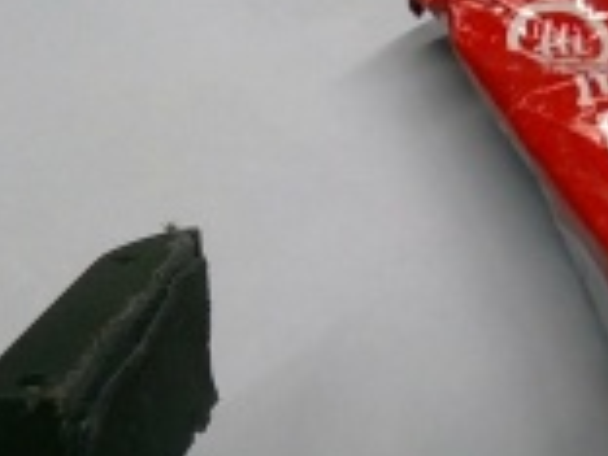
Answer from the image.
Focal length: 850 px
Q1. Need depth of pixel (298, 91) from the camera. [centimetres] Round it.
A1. approx. 25 centimetres

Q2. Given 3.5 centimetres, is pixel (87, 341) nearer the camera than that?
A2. no

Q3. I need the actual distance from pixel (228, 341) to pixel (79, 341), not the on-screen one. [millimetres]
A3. approx. 112 millimetres

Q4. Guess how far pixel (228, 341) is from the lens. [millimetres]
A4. approx. 188 millimetres

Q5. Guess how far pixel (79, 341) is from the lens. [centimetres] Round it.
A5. approx. 8 centimetres

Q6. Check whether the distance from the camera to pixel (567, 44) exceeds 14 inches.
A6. no

